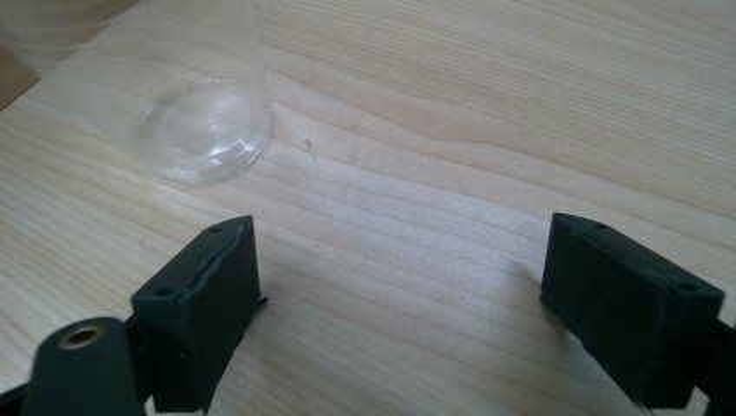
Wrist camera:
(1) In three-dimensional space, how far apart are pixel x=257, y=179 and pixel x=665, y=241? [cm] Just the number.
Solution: 12.4
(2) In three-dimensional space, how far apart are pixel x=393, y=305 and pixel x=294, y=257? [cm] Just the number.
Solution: 3.1
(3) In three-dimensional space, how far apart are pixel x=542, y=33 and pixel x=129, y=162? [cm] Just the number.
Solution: 16.5
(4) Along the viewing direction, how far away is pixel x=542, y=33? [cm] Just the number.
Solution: 15.5
